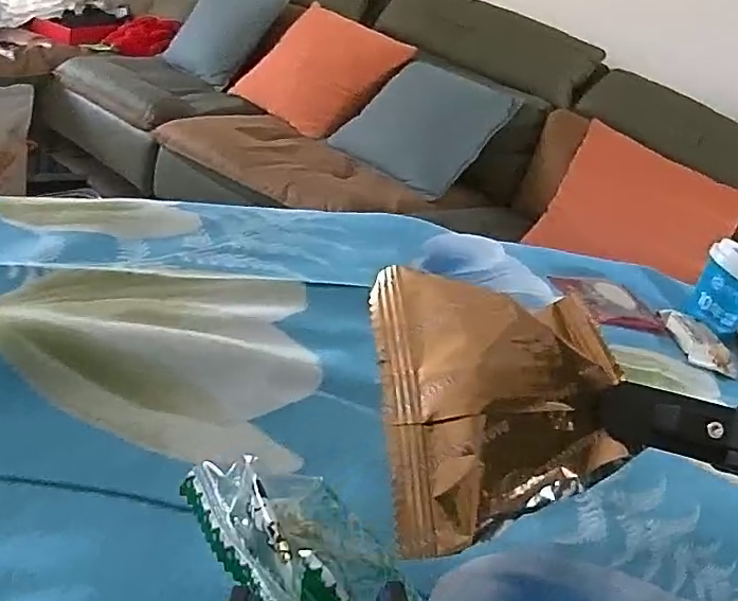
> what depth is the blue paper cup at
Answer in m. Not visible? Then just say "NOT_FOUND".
About 0.462 meters.
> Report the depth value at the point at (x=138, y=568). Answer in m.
About 0.169 meters.
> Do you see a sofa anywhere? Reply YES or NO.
YES.
